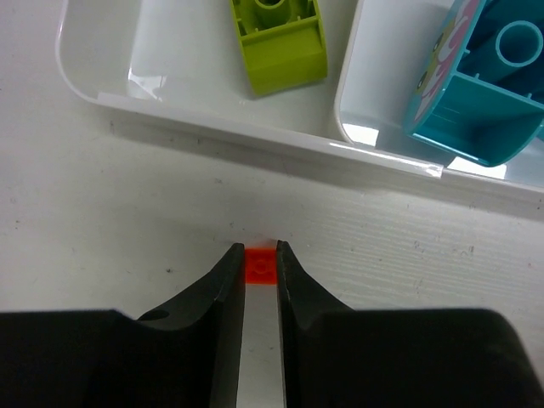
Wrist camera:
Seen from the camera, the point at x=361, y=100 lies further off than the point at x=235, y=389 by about 42 mm.
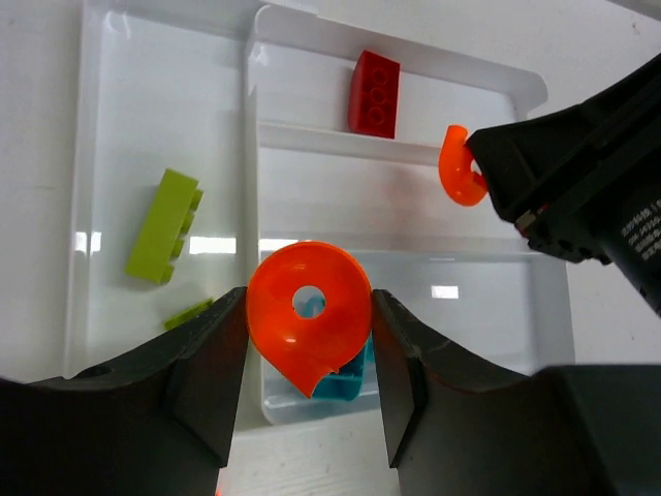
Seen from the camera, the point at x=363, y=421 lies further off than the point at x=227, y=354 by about 180 mm.
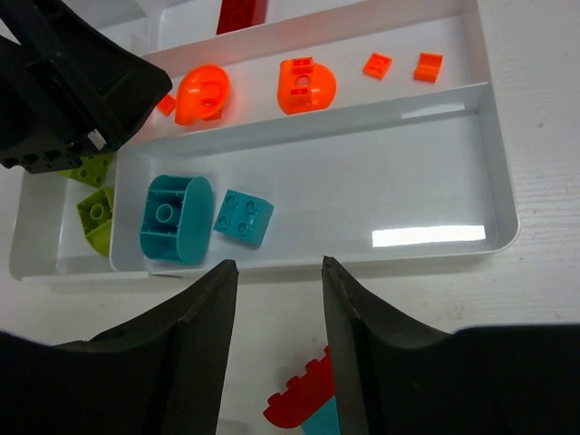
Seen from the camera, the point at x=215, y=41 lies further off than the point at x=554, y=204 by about 63 mm.
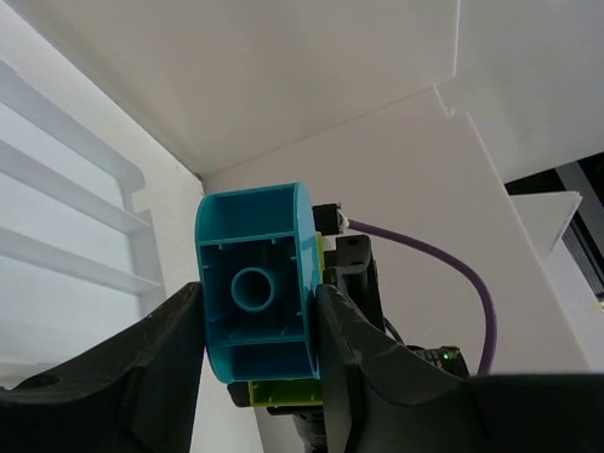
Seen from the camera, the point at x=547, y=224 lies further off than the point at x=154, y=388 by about 1528 mm.
